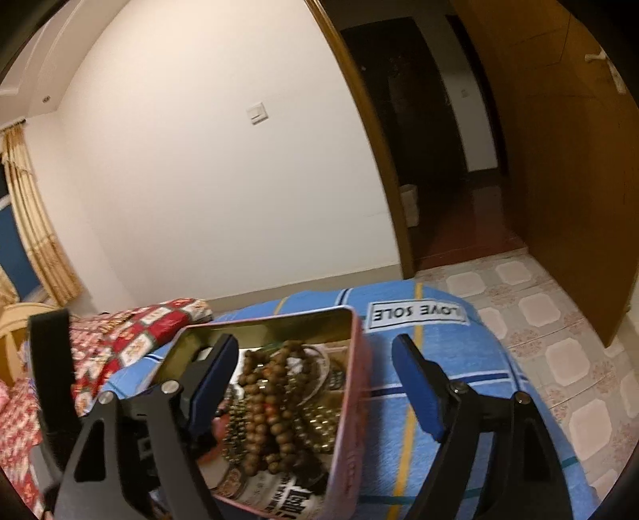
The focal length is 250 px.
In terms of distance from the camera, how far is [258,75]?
0.836 metres

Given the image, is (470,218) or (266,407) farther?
(470,218)

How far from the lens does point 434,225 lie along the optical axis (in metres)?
1.687

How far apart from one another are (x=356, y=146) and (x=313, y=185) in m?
0.272

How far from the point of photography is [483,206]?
1.685m

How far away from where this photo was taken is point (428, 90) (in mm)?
1769

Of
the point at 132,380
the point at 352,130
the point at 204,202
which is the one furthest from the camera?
the point at 204,202

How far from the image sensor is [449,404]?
0.064 metres

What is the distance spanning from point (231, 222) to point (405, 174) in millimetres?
1937

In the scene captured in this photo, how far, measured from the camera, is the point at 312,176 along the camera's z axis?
1075mm

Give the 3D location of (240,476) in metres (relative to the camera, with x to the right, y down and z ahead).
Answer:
(-0.052, 0.147, 0.127)

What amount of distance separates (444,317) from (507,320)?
0.885m

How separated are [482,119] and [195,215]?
288.4 cm

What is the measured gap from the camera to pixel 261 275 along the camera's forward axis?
4.719 feet

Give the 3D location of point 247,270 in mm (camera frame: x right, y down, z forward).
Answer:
(-384, -20, 1437)

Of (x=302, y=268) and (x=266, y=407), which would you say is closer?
(x=266, y=407)

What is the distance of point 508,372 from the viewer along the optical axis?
119mm

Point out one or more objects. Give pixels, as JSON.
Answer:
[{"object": "tiled floor", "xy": [559, 360]}, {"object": "brown wooden bead string", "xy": [272, 392]}]
